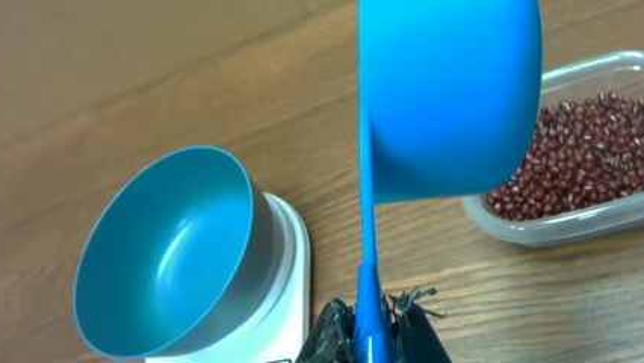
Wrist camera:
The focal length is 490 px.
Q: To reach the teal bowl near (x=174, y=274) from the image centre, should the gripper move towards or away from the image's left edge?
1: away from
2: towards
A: 2
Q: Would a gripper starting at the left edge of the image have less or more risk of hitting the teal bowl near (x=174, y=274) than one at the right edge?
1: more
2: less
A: 1
